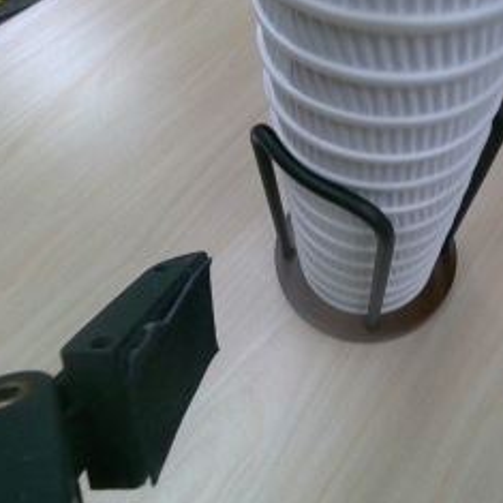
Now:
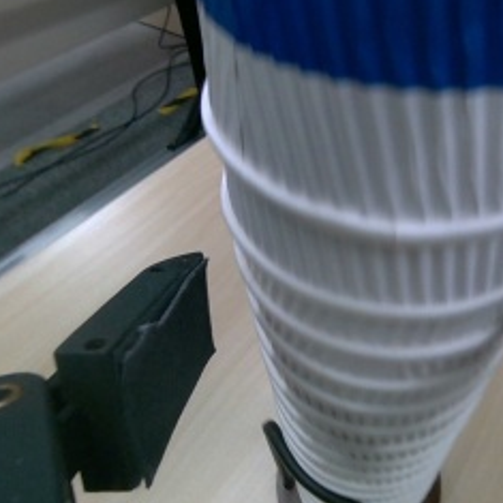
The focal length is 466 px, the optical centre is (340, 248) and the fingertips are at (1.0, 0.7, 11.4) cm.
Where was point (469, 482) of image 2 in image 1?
[487, 264]
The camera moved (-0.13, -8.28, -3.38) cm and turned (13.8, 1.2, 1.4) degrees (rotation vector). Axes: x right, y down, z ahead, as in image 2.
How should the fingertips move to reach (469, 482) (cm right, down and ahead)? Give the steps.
Match in image 1: (487, 264)
Lens distortion: small
Corrected for the turn = (487, 264) rotated by (-13.8, -1.2, -1.4) degrees = (483, 375)
Parallax in y = 375 - 482 = -107 px
Pixels from centre = 375 - 248 = 127 px
Depth = (focal length * move down - pixels from centre * move ahead) / parallax = (466 * (-8.28) - 127 * (-3.38)) / (-107) = (-3858.48 - (-429.26)) / (-107) = -3429.22 / (-107) = 32.0 cm
Right of the camera: about 9.0 cm
Down from the camera: about 16.2 cm
From the fingertips = (right, down, depth) - fingertips = (9.0, 16.2, 32.0) - (1.0, 0.7, 11.4) = (8.0, 15.5, 20.6) cm
Is that point where the fingertips would close? no
